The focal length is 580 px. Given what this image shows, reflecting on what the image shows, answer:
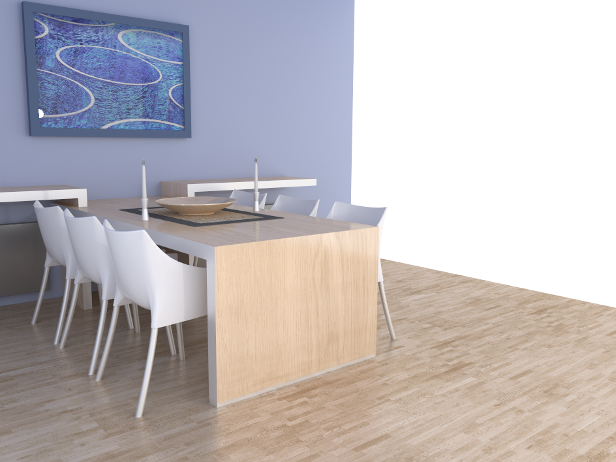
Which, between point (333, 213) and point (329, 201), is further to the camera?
point (329, 201)

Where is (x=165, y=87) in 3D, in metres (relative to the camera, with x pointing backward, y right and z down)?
(-4.60, -1.14, -1.15)

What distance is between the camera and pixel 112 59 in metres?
4.31

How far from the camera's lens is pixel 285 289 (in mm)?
2703

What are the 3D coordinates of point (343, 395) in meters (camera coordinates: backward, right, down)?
(-2.67, 0.16, 0.76)

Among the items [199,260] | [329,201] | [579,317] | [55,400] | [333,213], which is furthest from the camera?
[329,201]

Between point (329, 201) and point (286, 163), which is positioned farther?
point (329, 201)

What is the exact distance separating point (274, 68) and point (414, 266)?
2.27m

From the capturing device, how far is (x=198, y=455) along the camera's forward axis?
215 cm

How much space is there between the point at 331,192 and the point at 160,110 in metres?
2.06

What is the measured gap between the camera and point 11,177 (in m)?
4.02

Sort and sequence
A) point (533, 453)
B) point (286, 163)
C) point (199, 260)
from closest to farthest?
point (533, 453), point (199, 260), point (286, 163)

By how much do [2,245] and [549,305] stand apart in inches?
153

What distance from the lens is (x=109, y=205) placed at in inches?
158

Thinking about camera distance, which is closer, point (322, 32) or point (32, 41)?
point (32, 41)

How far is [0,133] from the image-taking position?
155 inches

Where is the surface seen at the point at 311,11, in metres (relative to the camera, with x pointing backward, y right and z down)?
(-5.54, 0.03, -2.10)

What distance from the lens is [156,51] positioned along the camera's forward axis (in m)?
4.52

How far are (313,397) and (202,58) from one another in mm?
3259

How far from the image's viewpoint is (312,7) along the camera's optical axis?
18.2 ft

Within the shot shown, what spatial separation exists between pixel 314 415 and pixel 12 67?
3.17 metres

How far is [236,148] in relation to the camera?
5.18 metres

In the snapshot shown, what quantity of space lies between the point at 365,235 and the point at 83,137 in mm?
2476
